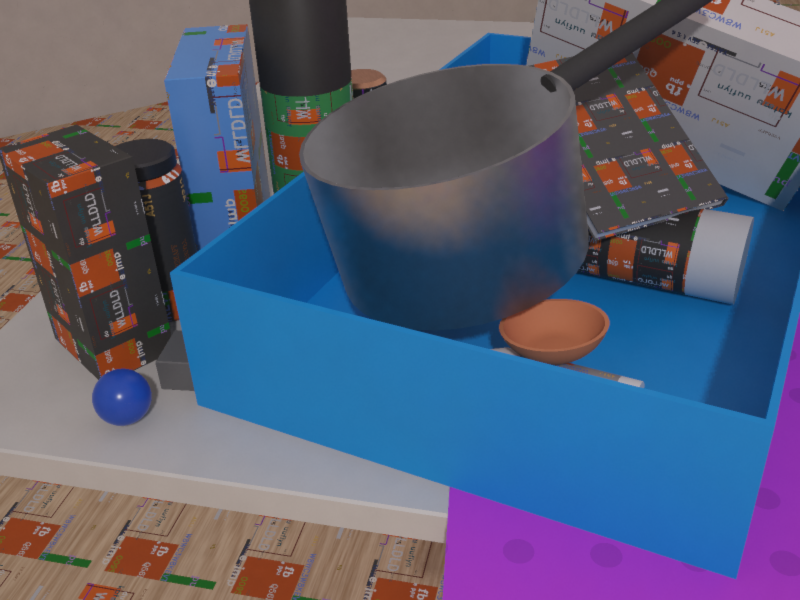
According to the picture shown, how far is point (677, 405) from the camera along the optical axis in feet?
1.599

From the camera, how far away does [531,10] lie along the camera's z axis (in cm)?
362.2

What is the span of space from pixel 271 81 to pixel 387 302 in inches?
11.61

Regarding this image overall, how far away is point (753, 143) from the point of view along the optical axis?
86.0 cm

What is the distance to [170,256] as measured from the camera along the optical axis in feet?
2.464

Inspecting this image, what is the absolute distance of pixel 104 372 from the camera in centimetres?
71.1

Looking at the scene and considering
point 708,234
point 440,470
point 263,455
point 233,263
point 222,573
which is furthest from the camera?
point 222,573

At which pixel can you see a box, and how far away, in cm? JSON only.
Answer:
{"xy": [89, 247], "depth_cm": 65.9}

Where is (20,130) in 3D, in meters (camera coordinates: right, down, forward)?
(-1.207, -0.539, 2.829)

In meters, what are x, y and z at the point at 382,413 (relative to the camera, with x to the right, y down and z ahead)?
(-0.012, 0.076, 0.598)

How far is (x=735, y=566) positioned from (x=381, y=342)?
0.251m

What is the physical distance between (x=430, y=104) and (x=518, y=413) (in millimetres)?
301

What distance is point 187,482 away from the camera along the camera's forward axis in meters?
0.627

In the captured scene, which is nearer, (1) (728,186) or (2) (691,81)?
(2) (691,81)

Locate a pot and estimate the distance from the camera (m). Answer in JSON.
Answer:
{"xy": [476, 218], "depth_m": 0.572}

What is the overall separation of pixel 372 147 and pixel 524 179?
19.6 cm

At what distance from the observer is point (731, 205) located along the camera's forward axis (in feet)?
3.031

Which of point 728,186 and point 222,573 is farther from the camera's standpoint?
point 222,573

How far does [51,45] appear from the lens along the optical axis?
2.760 metres
